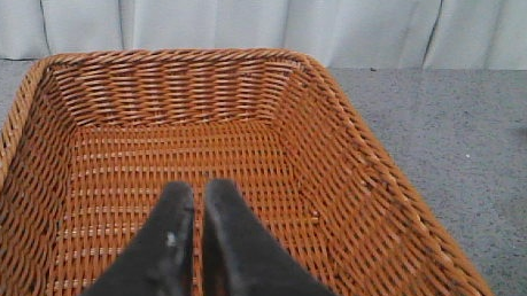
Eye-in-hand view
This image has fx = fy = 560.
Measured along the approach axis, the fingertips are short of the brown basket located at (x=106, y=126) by 34.9 centimetres.
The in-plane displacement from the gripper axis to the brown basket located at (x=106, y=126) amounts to 7.3 centimetres left and 13.1 centimetres down.
